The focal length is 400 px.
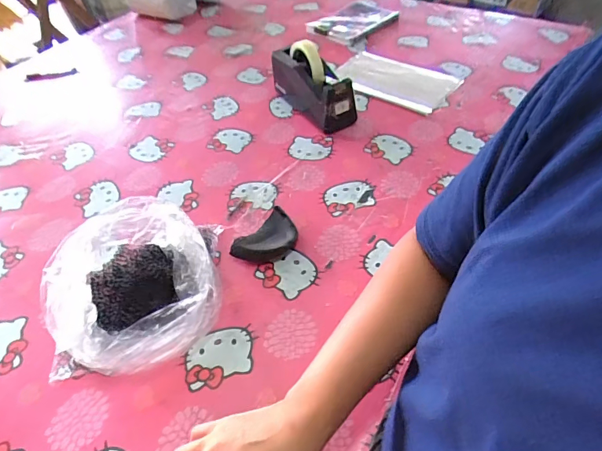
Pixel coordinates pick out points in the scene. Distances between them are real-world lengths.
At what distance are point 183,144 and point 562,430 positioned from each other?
74.9 centimetres

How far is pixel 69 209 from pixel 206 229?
265 mm

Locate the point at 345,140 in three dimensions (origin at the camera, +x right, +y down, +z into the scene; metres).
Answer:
(0.085, -0.161, 0.762)

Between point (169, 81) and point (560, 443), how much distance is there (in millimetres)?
993

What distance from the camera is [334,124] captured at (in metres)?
0.760

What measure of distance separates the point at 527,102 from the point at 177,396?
452 millimetres

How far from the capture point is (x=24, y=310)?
551 millimetres

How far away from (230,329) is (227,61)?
0.744 meters

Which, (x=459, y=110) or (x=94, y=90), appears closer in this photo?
(x=459, y=110)

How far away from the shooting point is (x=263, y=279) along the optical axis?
566mm

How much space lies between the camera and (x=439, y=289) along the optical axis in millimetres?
364

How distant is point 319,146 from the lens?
751mm

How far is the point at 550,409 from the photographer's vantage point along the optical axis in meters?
0.193

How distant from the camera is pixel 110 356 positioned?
17.25 inches

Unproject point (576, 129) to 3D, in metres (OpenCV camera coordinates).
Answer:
(0.149, -0.052, 0.217)

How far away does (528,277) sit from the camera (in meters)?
0.216

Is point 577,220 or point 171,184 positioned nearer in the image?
point 577,220

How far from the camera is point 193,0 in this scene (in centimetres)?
124.0

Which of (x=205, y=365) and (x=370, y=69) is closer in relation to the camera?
(x=205, y=365)

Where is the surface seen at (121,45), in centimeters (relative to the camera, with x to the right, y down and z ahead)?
(-49.9, -49.9, 111.8)

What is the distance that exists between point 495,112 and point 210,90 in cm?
59.4

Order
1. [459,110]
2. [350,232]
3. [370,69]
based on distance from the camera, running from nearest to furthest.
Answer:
[350,232] → [459,110] → [370,69]

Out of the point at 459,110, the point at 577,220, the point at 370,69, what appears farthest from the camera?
the point at 370,69
